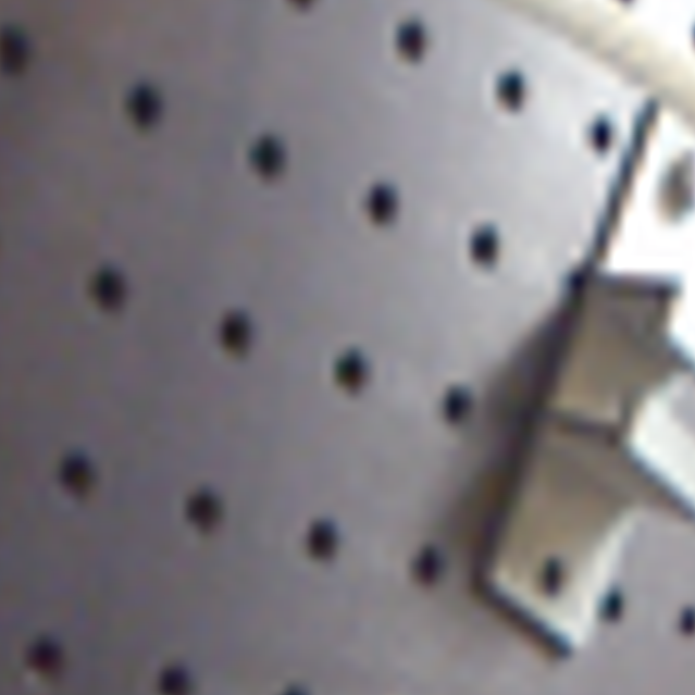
Depth reading at the metal fixture at 639,378?
roughly 10.5 in
Need depth of the surface at 477,229 from the camera.
roughly 10.5 in
What is the depth value of the surface at 6,428?
roughly 8.5 in
How far is the surface at 55,229 from where the picture was taken?
roughly 8.6 in
How far away from the viewer does the surface at 415,31 sit?
roughly 10.0 in
Quick one: depth of the surface at 452,366?
roughly 10.2 in
what depth is the surface at 539,452 at
roughly 10.4 in
please estimate depth for the surface at 254,589
roughly 9.5 in
